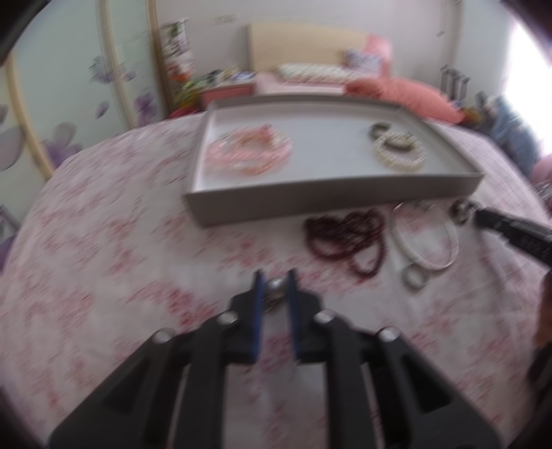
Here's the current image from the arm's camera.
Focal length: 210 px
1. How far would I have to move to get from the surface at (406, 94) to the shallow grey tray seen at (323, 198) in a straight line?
~1208 mm.
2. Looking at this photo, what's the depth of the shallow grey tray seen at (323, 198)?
~149 mm.
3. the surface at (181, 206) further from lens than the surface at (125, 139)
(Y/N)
N.
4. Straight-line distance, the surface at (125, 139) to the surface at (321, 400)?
~431 mm.
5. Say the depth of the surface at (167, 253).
~141 mm.
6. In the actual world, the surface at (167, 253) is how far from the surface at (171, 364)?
~103 mm.
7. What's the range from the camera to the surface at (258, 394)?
~85 mm.
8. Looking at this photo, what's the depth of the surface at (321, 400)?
~81 mm.
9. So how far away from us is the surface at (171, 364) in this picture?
~52 mm.
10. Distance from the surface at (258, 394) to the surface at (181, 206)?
~154 mm.
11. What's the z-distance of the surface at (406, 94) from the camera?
~840 mm.
